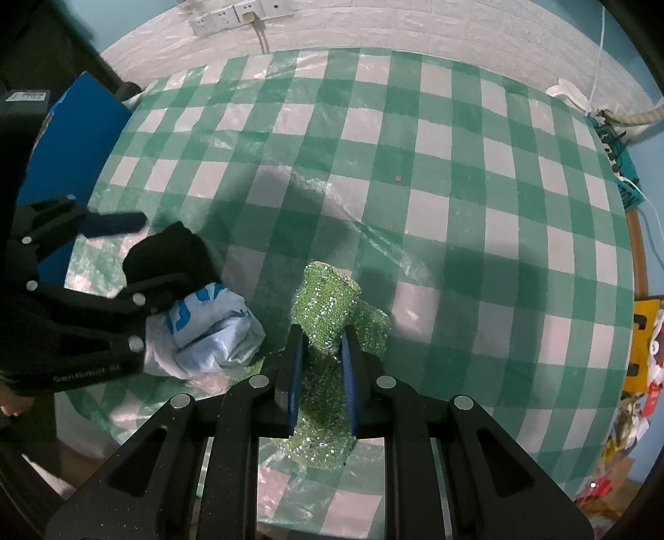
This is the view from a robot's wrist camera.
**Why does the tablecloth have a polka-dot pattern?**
The tablecloth does not have polka dots; it has a checked pattern.

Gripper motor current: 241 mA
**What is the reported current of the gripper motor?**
241 mA

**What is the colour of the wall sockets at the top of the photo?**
White

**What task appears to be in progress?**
Handling or folding cloths on a table

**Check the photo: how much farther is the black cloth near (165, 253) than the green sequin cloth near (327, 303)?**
Just about 36 millimetres.

